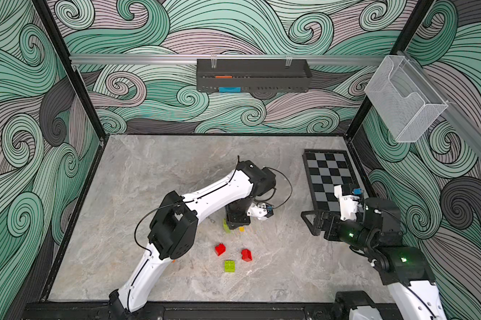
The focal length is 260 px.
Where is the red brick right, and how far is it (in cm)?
(246, 255), 84.2 cm
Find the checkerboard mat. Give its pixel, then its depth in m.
(326, 169), 1.060 m
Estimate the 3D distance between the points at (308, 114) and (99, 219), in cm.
97.7
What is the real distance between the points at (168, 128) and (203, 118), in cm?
17.8
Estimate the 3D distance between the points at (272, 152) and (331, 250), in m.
0.465
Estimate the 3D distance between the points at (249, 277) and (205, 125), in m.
0.687
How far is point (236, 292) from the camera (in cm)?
80.0
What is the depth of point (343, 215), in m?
0.639
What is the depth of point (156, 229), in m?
0.578
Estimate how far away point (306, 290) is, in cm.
80.6
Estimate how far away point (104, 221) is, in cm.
95.3
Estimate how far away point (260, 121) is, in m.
1.230
